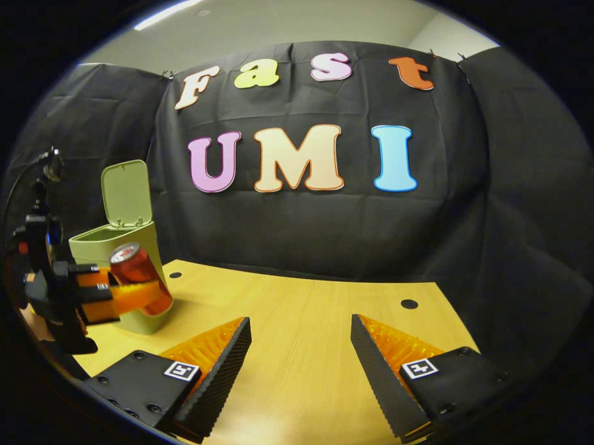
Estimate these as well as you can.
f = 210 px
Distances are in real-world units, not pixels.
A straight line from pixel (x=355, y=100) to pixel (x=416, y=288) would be 82.5 cm long.
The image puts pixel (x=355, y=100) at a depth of 69.1 cm.
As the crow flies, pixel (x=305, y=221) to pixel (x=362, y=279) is 34.2 cm.
